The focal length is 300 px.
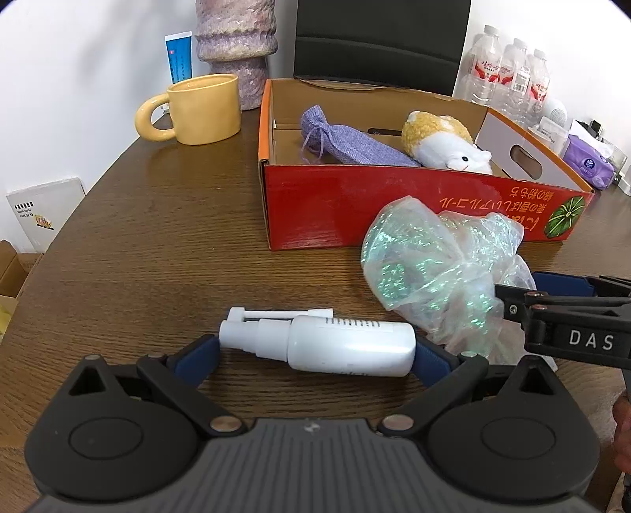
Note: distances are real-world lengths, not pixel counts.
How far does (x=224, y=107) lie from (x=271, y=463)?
14.53 inches

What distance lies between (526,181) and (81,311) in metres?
0.345

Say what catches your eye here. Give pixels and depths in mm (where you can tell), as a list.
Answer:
- yellow mug (201, 109): 300 mm
- wooden table (158, 245): 209 mm
- tissue pack (588, 162)
- white spray bottle (335, 343): 127 mm
- purple vase (237, 43): 330 mm

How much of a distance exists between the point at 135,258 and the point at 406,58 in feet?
1.430

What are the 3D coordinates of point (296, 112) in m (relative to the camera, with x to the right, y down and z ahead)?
(-0.021, -0.195, 0.339)

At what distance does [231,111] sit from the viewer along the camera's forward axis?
330 mm

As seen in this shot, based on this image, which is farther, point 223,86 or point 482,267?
point 223,86

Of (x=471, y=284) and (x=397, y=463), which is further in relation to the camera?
(x=471, y=284)

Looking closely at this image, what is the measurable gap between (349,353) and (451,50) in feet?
1.504

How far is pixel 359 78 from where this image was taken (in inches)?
14.85

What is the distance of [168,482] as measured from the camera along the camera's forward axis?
0.122 feet

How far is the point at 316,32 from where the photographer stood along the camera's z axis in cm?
32.5

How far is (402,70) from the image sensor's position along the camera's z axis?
0.361 meters

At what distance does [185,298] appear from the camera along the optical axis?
177 mm

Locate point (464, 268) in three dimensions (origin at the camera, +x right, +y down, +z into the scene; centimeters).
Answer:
(8.0, 0.1, 14.1)

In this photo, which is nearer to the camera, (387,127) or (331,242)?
(331,242)

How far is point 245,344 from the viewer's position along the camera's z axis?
0.445ft

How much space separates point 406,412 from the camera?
6.4cm
